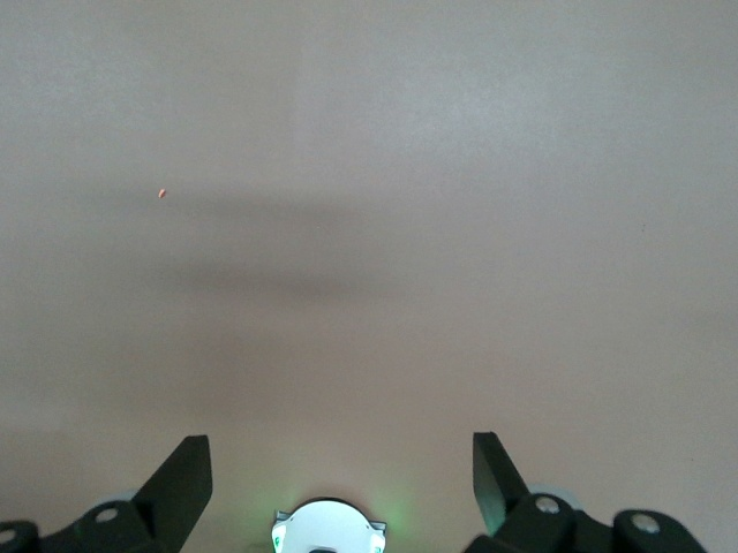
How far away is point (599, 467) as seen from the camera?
2.265 ft

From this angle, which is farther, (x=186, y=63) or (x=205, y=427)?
(x=205, y=427)

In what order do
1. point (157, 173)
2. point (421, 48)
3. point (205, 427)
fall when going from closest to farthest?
point (421, 48) < point (157, 173) < point (205, 427)

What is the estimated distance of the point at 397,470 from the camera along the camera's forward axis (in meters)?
0.705

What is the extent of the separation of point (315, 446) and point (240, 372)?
0.166 metres

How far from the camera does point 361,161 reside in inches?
22.57

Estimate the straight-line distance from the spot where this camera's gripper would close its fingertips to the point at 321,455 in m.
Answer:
0.585

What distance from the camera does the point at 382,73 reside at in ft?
1.781

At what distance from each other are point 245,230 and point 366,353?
0.242m

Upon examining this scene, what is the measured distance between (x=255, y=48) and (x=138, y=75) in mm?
152

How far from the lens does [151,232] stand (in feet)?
1.999

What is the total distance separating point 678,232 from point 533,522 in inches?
24.49

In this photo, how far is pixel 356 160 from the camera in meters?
0.574

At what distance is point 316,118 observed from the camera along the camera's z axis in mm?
560

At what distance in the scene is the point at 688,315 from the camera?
61.6 centimetres

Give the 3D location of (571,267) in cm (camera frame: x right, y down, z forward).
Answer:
(27.1, -1.4, 60.3)

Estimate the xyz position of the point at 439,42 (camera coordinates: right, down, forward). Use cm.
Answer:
(8.1, -28.3, 53.1)

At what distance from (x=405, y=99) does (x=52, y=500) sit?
0.855m

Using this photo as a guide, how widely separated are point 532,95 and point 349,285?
0.335 metres

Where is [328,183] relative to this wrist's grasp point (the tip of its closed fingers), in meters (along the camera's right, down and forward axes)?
(-0.046, -0.183, 0.419)

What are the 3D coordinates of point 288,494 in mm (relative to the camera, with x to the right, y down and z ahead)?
(-136, 354, 725)

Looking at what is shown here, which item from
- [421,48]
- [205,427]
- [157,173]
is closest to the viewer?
[421,48]

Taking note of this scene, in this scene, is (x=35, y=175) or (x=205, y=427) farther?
(x=205, y=427)

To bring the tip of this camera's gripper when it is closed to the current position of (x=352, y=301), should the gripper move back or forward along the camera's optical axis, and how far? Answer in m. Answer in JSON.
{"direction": "forward", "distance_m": 0.464}

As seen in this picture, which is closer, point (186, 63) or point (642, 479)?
point (186, 63)

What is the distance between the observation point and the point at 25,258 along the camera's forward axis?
625mm

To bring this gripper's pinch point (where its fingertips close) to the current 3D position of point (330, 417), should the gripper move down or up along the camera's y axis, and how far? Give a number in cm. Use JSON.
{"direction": "down", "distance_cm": 15.3}
